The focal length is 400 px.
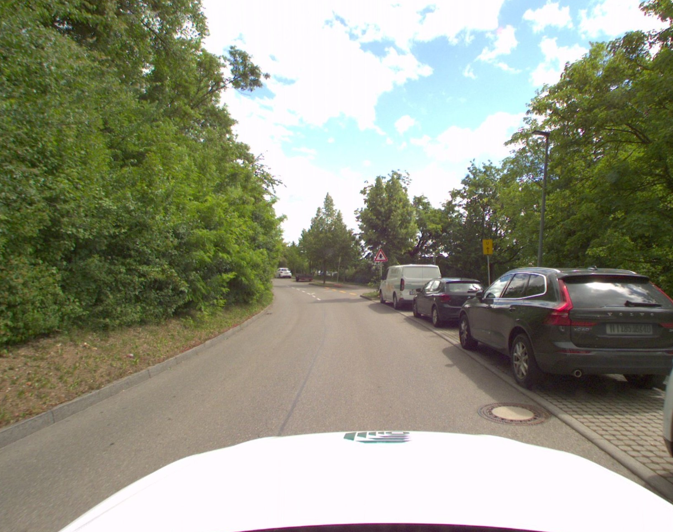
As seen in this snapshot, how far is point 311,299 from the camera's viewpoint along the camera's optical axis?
82.8ft

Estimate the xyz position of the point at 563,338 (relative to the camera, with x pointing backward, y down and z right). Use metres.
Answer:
(-4.28, 0.80, 2.56)

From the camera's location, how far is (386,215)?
2512 cm

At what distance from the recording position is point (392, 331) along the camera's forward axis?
440 inches

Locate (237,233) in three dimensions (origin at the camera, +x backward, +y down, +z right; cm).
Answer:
(-1152, -88, -265)

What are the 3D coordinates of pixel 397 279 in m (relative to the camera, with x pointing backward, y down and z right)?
(-17.32, 0.59, 2.72)

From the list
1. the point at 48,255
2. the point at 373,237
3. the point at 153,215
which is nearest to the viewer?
the point at 48,255

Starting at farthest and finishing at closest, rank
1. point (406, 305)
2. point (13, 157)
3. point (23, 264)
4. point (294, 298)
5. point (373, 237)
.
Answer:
1. point (294, 298)
2. point (373, 237)
3. point (406, 305)
4. point (23, 264)
5. point (13, 157)

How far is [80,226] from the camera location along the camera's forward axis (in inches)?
271

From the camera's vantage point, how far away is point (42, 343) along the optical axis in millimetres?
6027

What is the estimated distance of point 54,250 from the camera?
631 centimetres

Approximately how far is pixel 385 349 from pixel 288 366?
2327 mm

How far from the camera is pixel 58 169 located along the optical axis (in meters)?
6.73

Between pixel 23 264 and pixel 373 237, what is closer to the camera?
pixel 23 264

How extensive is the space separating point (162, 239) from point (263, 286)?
8.25 meters

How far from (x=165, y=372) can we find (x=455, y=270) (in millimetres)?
42474

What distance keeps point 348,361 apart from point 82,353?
163 inches

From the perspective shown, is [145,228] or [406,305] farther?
[406,305]

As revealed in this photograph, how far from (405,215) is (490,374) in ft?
63.0

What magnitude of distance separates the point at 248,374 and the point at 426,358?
3204mm

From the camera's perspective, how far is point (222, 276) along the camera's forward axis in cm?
1110

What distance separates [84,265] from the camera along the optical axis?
6789 mm

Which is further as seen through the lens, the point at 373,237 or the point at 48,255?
the point at 373,237
